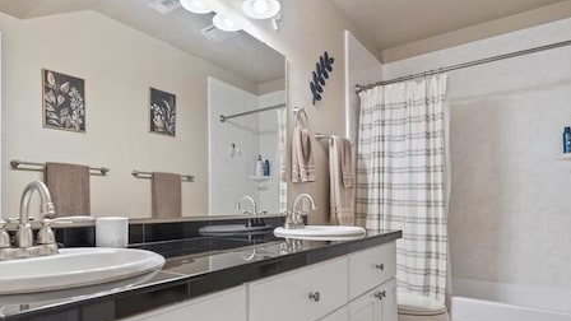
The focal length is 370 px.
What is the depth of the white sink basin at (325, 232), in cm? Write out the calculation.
Edges: (273, 233), (366, 233)
Physical size ≈ 38.5 cm
Apparent size = 366 - 273 = 93 px
Distance = focal length * physical size / apparent size = 370 * 38.5 / 93 = 153.2 cm
